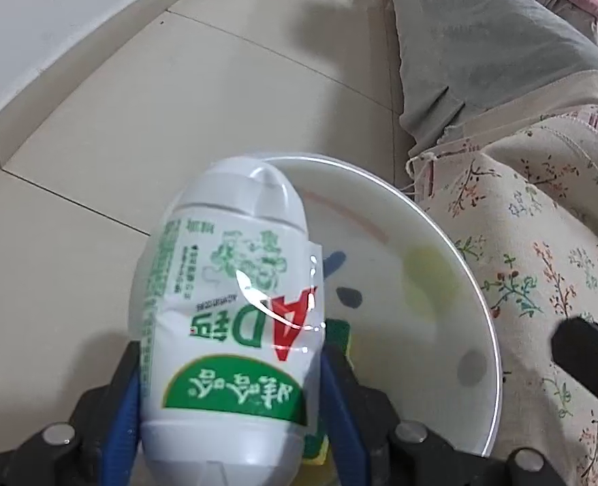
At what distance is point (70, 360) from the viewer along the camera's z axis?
37.8cm

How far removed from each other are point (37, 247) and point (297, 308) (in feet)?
1.422

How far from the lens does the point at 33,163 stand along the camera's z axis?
1.565 feet

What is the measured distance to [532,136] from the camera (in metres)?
0.299

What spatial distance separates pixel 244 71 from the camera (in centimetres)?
79.2

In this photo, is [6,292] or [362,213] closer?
[362,213]

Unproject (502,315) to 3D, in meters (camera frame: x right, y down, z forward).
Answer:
(0.120, 0.040, 0.221)

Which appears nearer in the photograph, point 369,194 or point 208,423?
point 208,423

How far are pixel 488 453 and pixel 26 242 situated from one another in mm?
495

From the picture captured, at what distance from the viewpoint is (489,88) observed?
0.530 meters

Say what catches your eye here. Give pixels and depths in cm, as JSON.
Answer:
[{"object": "bottle", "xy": [226, 339], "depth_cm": 10.3}, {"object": "white bin", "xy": [468, 292], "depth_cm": 22.4}]

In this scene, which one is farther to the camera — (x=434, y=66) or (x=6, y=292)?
(x=434, y=66)

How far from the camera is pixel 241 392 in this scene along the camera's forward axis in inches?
3.80

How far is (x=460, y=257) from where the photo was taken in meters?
0.231

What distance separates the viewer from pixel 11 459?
0.058 metres

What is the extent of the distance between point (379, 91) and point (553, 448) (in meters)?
0.953

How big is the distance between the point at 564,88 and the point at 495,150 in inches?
6.03

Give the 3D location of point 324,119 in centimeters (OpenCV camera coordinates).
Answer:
(5.5, -24.4, 81.1)
